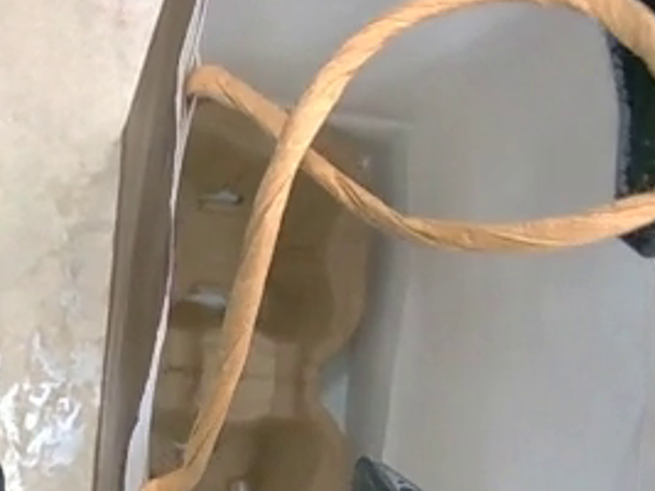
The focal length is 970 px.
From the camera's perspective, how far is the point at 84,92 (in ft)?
1.41

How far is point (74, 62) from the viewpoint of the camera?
0.43 metres

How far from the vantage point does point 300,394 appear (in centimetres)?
40.1

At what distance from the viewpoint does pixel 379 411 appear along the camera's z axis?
0.42 m

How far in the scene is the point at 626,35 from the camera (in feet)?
0.59

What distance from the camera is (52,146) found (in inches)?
16.56

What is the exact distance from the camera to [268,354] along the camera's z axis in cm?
39.3

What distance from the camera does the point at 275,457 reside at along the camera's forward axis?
41.2 cm

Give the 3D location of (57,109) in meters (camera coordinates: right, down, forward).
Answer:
(-0.119, -0.060, 0.424)

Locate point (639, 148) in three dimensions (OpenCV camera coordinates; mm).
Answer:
(57, -17, 193)

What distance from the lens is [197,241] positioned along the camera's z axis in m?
0.41

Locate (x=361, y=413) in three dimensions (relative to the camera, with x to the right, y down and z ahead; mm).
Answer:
(15, 74, 425)
